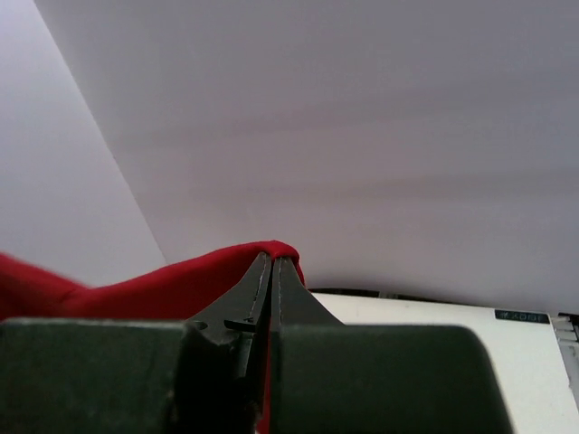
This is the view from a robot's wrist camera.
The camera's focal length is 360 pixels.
From the viewpoint of this photo, the spot at [109, 250] is 1.051 m away.
From the spot at [156, 143] to the spot at [282, 252] it is 0.962 m.
Comparing the spot at [156, 143] and the spot at [282, 252], the smaller distance from the camera belongs to the spot at [282, 252].
The real-world distance between the spot at [109, 250] and the spot at [480, 203] is approximately 1.002 m.
The spot at [482, 226] appears at a camera distance of 0.790 m.
Measured from the camera, the spot at [381, 364] is 0.031 m away.
The camera sees the spot at [149, 179] at a depth of 1.078 m.
